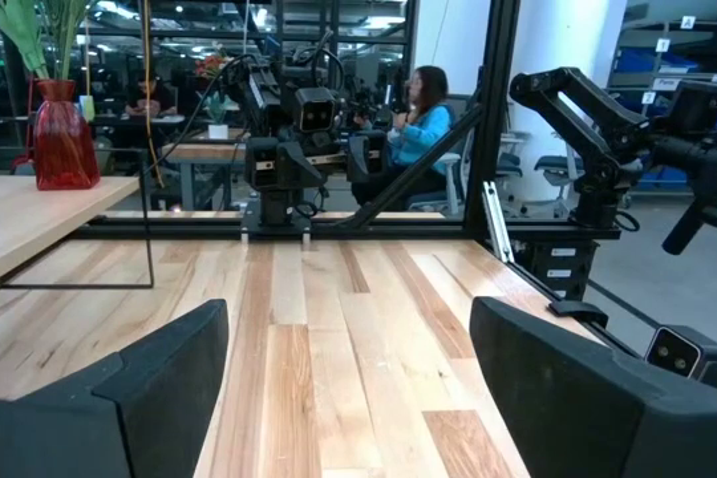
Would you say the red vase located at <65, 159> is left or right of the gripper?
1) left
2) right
1

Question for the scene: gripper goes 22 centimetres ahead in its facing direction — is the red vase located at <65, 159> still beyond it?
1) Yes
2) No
1

